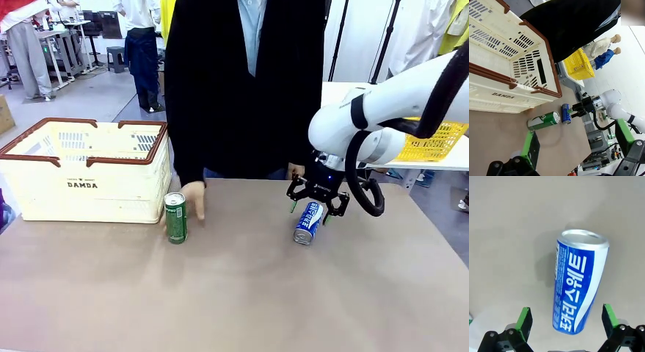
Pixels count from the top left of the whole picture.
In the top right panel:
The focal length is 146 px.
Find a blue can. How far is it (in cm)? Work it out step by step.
Pixel: (566, 114)
Edge pixels: (565, 103), (566, 124)
Size in the image = √((566 − 565)² + (124 − 103)²) = 21 px
Physical size ≈ 13.2 cm
Distance = focal length × physical size / size in the image = 146 × 13.2 / 21 = 91.8 cm
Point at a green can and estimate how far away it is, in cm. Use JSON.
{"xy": [544, 121], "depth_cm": 54.9}
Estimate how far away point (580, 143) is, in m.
1.01
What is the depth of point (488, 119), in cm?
40.4
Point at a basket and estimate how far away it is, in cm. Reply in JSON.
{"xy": [500, 79], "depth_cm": 25.1}
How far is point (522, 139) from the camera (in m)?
0.51
